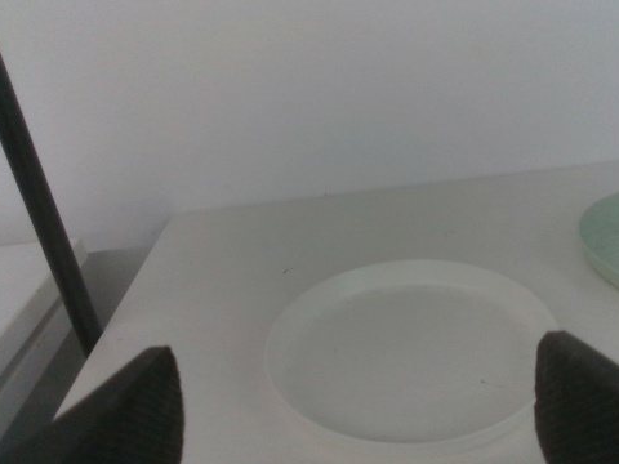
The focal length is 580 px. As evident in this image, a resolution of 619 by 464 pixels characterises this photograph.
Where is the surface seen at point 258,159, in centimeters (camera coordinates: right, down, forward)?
(-5.4, -7.7, 62.5)

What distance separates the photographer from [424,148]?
0.608 m

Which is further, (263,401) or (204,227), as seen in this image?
(204,227)

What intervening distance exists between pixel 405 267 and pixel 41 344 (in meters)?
0.316

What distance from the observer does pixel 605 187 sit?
1.817 feet

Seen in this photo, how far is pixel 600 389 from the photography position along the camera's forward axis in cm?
8.9

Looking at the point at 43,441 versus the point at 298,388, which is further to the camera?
the point at 298,388

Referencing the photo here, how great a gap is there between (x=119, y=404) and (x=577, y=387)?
75 millimetres

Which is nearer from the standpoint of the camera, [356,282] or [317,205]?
[356,282]

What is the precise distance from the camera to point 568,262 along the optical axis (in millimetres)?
442

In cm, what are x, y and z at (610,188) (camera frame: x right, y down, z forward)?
(29.1, -4.2, 54.9)

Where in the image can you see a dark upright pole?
[22,181]

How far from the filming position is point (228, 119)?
607 millimetres

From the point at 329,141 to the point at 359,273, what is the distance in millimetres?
208

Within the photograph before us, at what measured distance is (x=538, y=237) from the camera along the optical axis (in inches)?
19.14

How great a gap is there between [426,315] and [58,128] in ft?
1.411

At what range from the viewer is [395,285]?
0.449 meters

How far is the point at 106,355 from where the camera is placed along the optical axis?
430 mm

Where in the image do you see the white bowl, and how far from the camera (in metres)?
(409, 348), 0.376 metres
